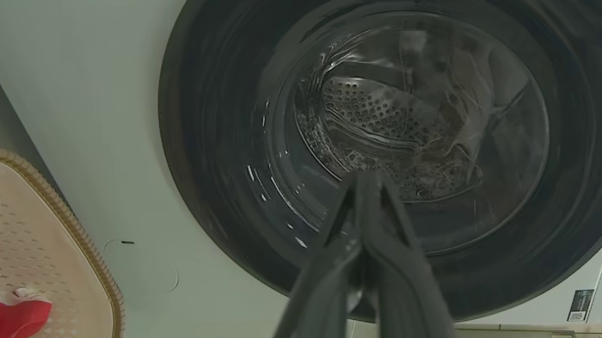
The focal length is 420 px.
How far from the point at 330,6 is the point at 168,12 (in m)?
0.159

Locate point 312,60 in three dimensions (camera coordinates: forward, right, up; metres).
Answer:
(0.439, 0.013, 0.113)

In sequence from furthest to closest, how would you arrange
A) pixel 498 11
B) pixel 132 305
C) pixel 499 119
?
pixel 132 305
pixel 499 119
pixel 498 11

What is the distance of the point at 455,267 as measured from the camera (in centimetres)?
50.1

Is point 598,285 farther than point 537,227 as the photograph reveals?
Yes

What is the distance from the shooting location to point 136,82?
473 millimetres

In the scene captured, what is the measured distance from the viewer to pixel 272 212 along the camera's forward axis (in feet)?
1.691

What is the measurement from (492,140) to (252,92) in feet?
0.866

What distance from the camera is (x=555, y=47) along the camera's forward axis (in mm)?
343

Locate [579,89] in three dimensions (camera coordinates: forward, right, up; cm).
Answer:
(34.7, 25.3, 7.2)

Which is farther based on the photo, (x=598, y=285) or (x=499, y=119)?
(x=598, y=285)

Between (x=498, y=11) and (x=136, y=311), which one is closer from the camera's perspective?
(x=498, y=11)

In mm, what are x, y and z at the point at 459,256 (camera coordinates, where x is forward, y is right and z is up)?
(497, 197, -110)

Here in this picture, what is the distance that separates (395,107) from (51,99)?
39.3 centimetres

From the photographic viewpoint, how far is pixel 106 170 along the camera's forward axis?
0.549 meters

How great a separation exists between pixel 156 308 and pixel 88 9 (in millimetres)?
444

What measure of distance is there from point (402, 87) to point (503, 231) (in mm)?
207

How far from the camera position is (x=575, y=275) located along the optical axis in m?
0.500

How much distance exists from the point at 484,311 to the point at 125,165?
0.481 m

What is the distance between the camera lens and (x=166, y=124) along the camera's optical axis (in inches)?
17.64

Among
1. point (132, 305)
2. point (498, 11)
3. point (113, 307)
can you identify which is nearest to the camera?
point (498, 11)

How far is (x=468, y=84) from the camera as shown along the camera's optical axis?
419 millimetres

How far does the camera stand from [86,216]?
0.600m
